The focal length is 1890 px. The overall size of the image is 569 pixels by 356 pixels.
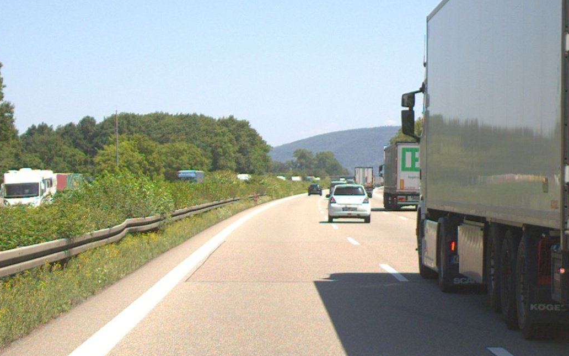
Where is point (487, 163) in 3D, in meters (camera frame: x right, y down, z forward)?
(2.41, -0.17, 22.48)

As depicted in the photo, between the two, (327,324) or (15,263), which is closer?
(327,324)

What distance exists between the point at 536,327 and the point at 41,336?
4.87m

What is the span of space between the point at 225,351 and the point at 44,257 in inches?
309

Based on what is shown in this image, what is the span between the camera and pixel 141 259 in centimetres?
3394

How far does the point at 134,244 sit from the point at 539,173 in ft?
64.4

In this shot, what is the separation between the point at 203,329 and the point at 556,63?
4.99 m

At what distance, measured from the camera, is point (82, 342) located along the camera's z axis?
700 inches

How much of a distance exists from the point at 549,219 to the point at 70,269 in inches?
371

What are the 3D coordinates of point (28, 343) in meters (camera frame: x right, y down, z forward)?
(-2.43, 1.55, 17.89)

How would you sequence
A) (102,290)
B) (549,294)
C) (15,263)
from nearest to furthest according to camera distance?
(549,294), (15,263), (102,290)

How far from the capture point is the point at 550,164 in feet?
55.4

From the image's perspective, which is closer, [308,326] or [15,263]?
[308,326]

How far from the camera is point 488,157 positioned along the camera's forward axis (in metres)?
22.2

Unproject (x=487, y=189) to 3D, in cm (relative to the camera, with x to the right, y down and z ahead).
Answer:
(239, 14, 2229)

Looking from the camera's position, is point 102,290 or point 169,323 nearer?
point 169,323

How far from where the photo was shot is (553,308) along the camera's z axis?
17407mm

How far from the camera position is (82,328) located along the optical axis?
1942cm

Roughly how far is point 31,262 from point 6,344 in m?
6.16

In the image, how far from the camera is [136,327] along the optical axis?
1991 centimetres

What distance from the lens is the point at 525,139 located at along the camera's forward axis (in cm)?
1866

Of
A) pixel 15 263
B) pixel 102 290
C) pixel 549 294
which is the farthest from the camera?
pixel 102 290

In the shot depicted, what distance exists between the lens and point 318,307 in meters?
23.1
